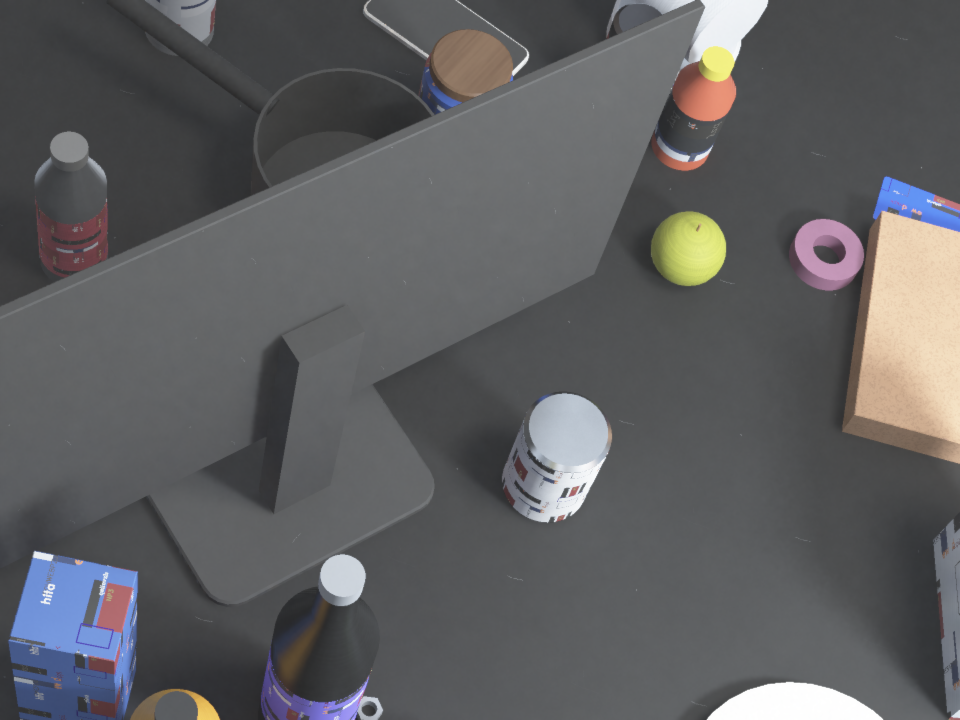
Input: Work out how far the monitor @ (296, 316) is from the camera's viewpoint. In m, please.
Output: 1.38
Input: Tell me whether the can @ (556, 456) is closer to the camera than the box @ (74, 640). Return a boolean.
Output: False
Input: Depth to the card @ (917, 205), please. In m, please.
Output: 1.88
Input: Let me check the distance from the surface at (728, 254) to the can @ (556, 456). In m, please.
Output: 0.35
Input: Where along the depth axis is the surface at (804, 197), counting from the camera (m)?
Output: 1.87
